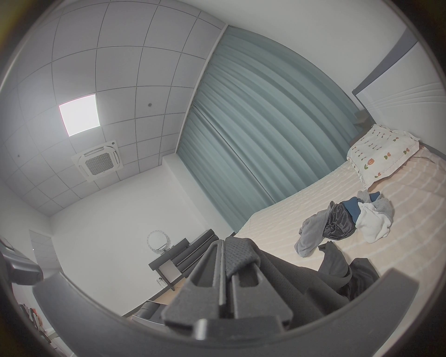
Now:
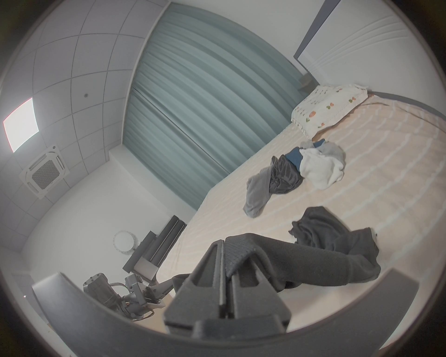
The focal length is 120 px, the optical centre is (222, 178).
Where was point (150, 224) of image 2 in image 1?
[186, 232]
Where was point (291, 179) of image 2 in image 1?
[345, 227]
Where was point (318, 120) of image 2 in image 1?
[376, 169]
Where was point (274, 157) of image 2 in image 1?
[332, 202]
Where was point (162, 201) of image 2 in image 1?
[203, 213]
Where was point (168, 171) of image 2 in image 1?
[214, 187]
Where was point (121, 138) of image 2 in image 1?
[176, 147]
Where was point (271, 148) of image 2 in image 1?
[325, 185]
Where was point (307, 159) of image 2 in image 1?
[364, 214]
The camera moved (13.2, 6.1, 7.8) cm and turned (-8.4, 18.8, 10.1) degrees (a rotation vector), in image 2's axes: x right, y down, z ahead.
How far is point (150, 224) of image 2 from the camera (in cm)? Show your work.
Same point in image 1: (186, 232)
Lens distortion: too large to triangulate
Estimated depth ≈ 252.2 cm
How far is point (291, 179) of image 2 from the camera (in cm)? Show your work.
Same point in image 1: (345, 227)
Lens distortion: too large to triangulate
Estimated depth ≈ 45.8 cm
